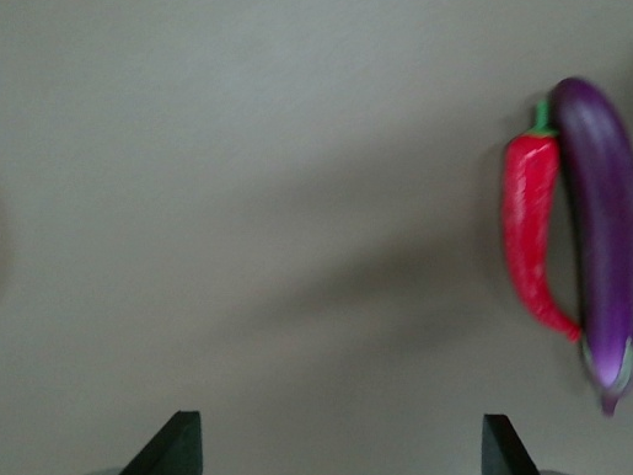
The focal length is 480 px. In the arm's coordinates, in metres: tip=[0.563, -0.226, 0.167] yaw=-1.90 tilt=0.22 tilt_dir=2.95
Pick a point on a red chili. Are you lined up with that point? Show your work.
Red chili: pixel (532, 151)
Spot straight below the gripper: (350, 256)
Offset right in the image ≈ 0.114 m
Offset up in the image ≈ 0.072 m
Image right, in the arm's axes = (cos(yaw), sin(yaw)) = (cos(-1.90), sin(-1.90)) = (-0.323, -0.946)
Image up, in the arm's axes = (-sin(yaw), cos(yaw)) = (0.946, -0.323)
Move = offset right × image right + offset up × image up = 0.114 × (-0.323, -0.946) + 0.072 × (0.946, -0.323) = (0.031, -0.131) m
New position = tip + move = (0.563, -0.226) + (0.031, -0.131) = (0.594, -0.357) m
Length of the move = √(0.031² + (-0.131)²) = 0.135 m
Lined up (within 0.02 m)? 0.135 ≥ 0.02, so no
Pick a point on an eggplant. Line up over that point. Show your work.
Eggplant: pixel (600, 163)
Spot straight below the gripper: (350, 256)
Offset right in the image ≈ 0.153 m
Offset up in the image ≈ 0.065 m
Image right, in the arm's axes = (cos(yaw), sin(yaw)) = (cos(-1.90), sin(-1.90)) = (-0.323, -0.946)
Image up, in the arm's axes = (-sin(yaw), cos(yaw)) = (0.946, -0.323)
Move = offset right × image right + offset up × image up = 0.153 × (-0.323, -0.946) + 0.065 × (0.946, -0.323) = (0.012, -0.166) m
New position = tip + move = (0.563, -0.226) + (0.012, -0.166) = (0.575, -0.392) m
Length of the move = √(0.012² + (-0.166)²) = 0.166 m
Lined up to begin with (within 0.02 m)? 0.166 ≥ 0.02, so no
